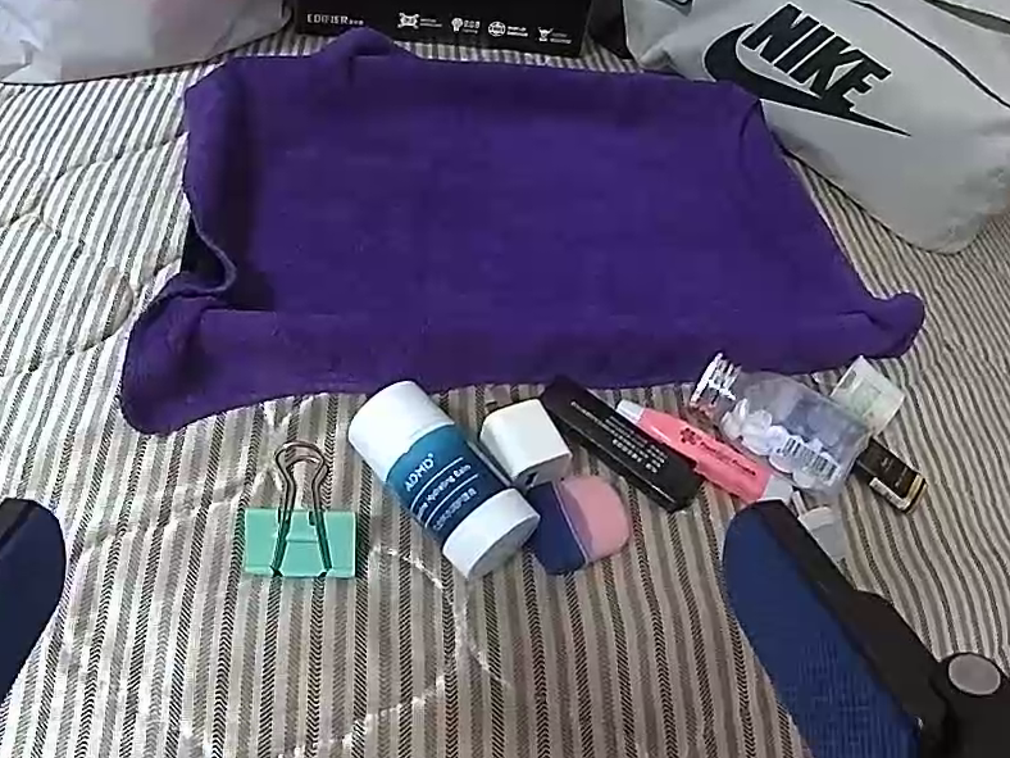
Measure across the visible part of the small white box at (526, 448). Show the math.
True span ≈ 3.4 cm
Endpoints: (501, 406), (545, 480)
Apparent span = √((545 − 501)² + (480 − 406)²) = 86 px
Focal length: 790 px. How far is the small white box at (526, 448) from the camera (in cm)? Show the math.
Depth = focal length × true span / apparent span = 790 × 3.4 / 86 = 31.2 cm
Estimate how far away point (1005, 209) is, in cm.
40.3
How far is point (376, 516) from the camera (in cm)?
30.0
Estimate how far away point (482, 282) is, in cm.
38.3
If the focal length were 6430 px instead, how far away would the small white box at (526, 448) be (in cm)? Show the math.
Depth = focal length × true span / apparent span = 6430 × 3.4 / 86 = 254.2 cm
